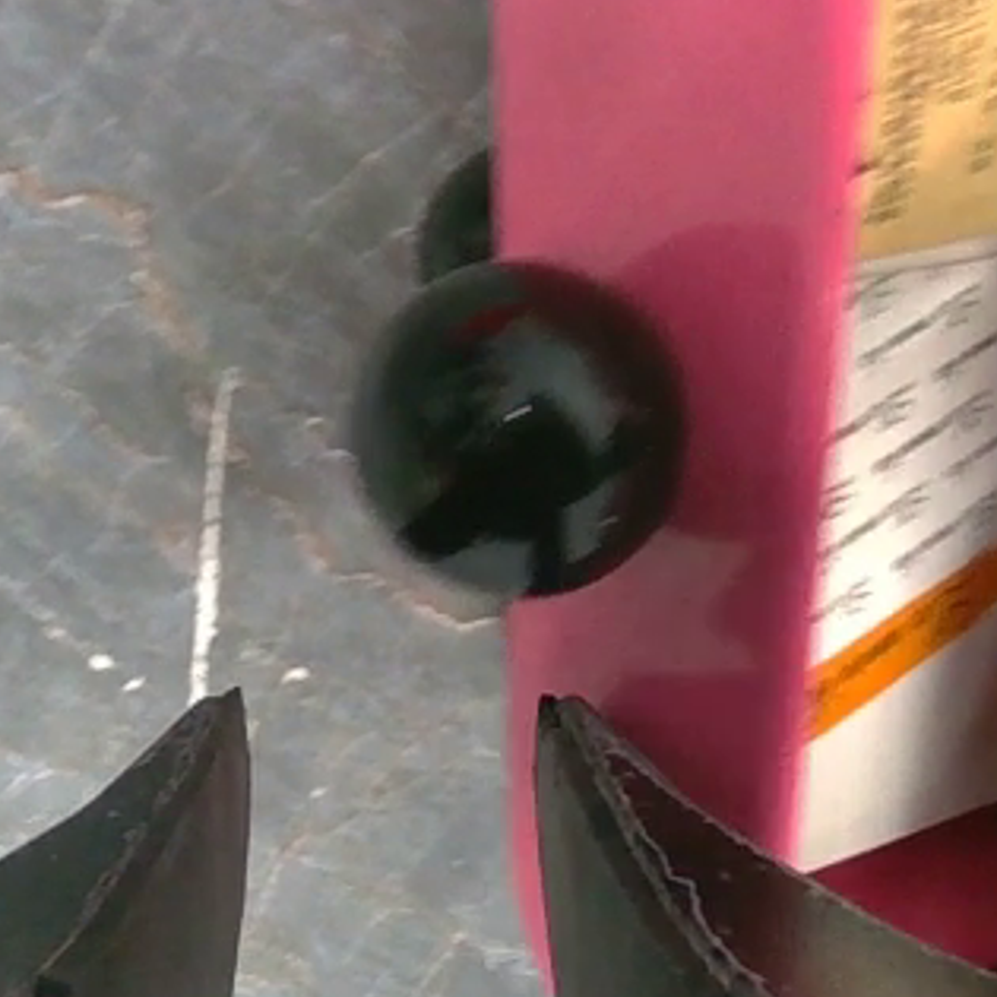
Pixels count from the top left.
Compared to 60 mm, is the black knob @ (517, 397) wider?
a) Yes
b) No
b
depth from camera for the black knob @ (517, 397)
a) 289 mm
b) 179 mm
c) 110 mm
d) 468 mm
c
